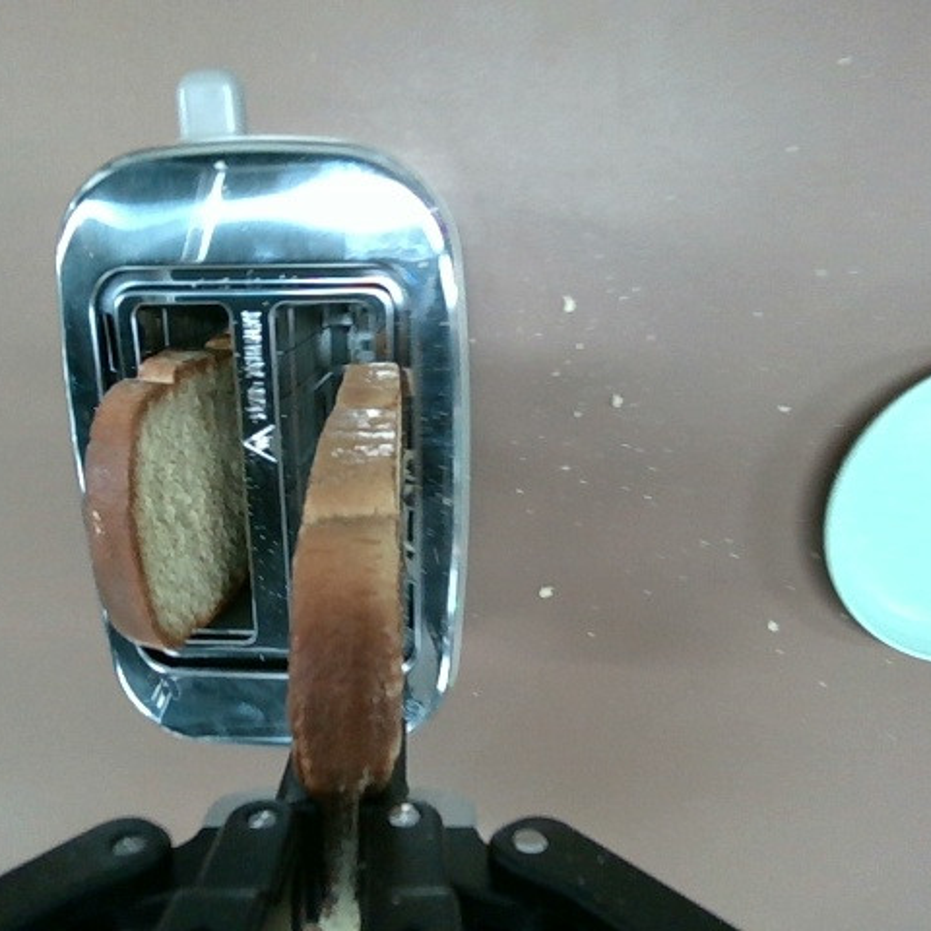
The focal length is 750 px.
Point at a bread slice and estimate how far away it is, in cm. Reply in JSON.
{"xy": [165, 480], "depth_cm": 26.4}
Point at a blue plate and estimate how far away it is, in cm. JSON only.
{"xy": [920, 505], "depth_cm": 45.4}
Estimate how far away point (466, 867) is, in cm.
11.1
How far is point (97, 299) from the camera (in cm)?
27.4
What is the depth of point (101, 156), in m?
0.429
